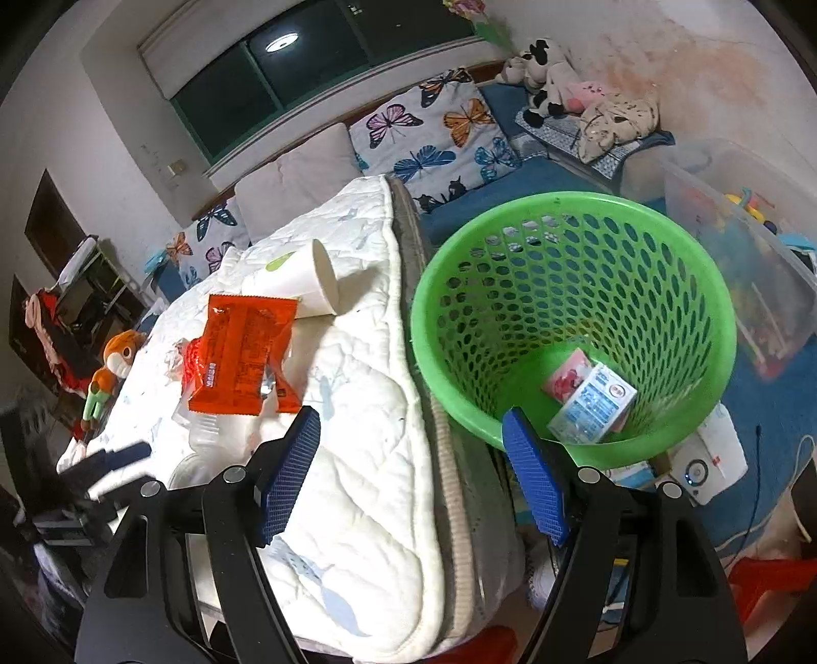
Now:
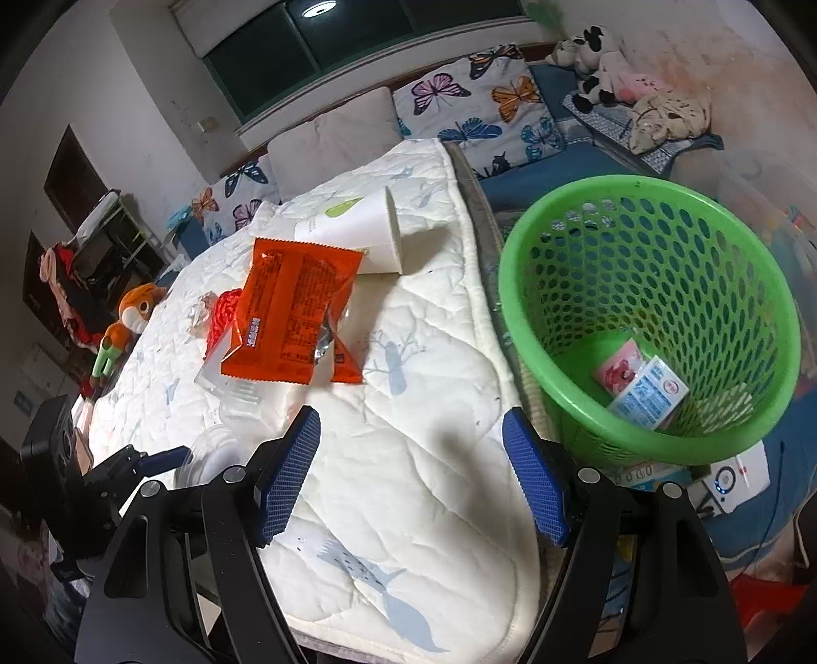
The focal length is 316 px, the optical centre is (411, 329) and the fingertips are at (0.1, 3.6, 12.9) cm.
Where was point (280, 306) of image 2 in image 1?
[231, 351]
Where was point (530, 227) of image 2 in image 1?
[445, 259]
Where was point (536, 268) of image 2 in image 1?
[457, 297]
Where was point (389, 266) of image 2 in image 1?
[322, 309]
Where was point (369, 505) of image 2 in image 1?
[305, 512]
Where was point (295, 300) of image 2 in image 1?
[242, 346]
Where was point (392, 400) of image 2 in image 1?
[323, 425]
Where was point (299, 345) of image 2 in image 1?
[247, 383]
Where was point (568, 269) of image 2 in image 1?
[497, 291]
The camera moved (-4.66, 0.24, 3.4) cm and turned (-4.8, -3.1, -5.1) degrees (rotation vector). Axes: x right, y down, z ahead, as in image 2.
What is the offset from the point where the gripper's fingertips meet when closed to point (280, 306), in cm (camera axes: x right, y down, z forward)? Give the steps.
Match in image 1: (231, 351)
Lens distortion: too large to triangulate
Estimated depth ≈ 20.2 cm
Right of the camera ≈ -8.9 cm
Down from the camera ≈ -1.6 cm
From the fingertips = (right, down, depth) − fingertips = (-8.9, -1.6, 20.2) − (0.1, 3.6, 12.9) = (-9.0, -5.2, 7.3) cm
Is that point where the fingertips would close? no
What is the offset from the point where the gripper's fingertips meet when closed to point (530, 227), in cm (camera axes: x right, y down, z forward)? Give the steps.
Match in image 1: (445, 259)
Lens distortion: too large to triangulate
Estimated depth ≈ 23.9 cm
Right of the camera ≈ 9.9 cm
Down from the camera ≈ -8.5 cm
From the fingertips = (right, down, depth) − fingertips = (9.9, -8.5, 23.9) − (0.1, 3.6, 12.9) = (9.8, -12.1, 11.0) cm
Is that point where the fingertips would close? no
